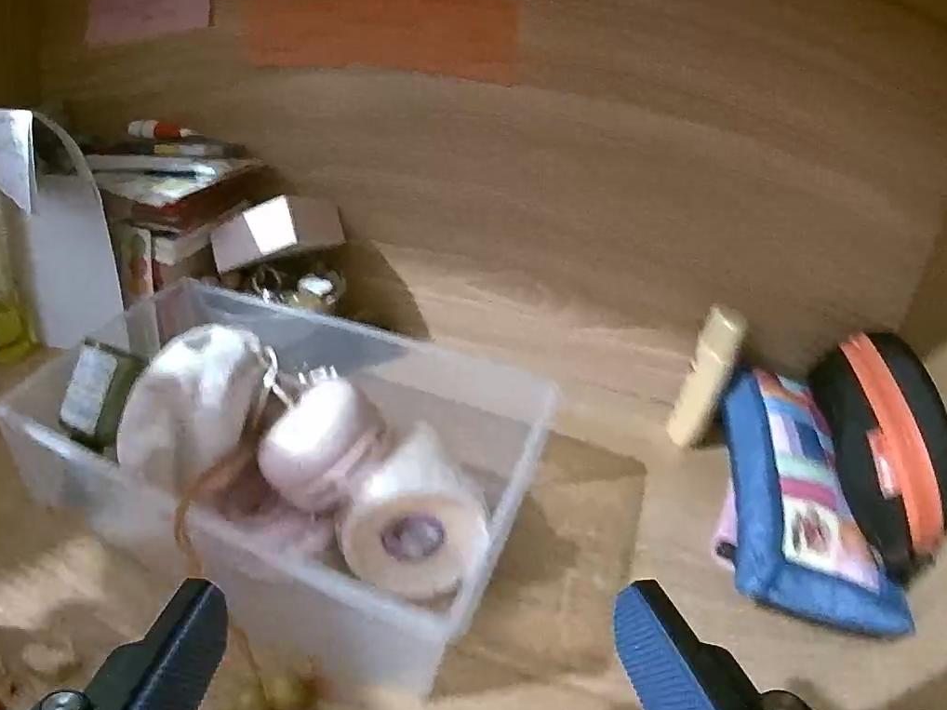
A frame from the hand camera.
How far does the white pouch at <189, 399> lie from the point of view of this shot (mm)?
roughly 231 mm
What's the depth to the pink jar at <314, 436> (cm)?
roughly 24.3 cm
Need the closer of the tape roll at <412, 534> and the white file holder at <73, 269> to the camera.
the tape roll
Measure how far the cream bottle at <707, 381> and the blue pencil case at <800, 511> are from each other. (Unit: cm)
roughly 11.8 cm
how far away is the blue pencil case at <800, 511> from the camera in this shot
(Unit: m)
roughly 0.246 m
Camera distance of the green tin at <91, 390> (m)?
roughly 0.269 m
